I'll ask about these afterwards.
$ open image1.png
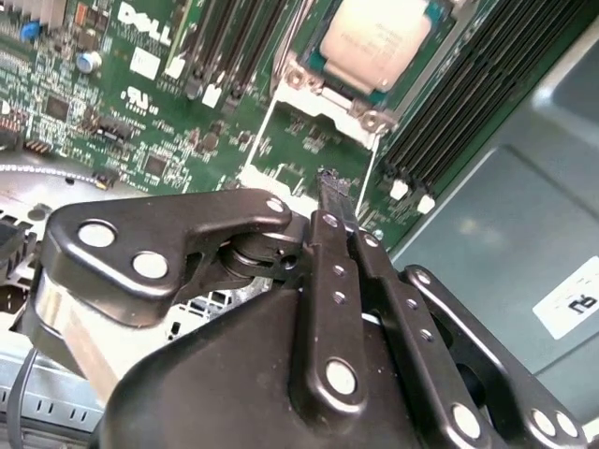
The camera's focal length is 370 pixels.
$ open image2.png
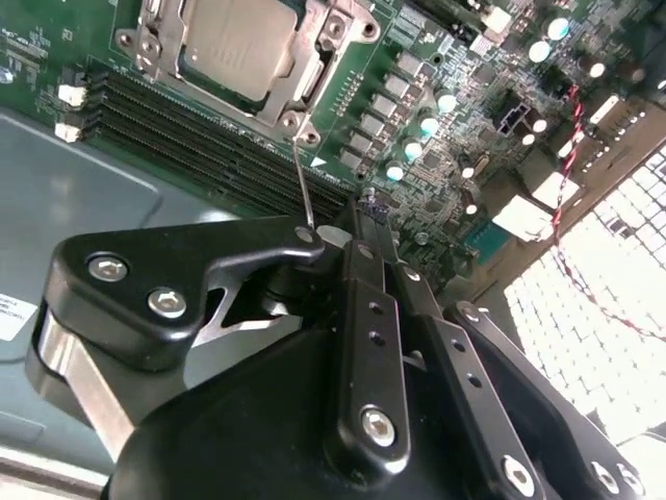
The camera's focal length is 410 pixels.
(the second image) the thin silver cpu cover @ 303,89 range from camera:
18.5 centimetres.
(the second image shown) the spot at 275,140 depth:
20.6 centimetres.
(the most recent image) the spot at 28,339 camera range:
14.1 centimetres.
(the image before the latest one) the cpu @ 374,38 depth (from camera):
17.7 centimetres.
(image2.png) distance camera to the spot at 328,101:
19.4 centimetres.
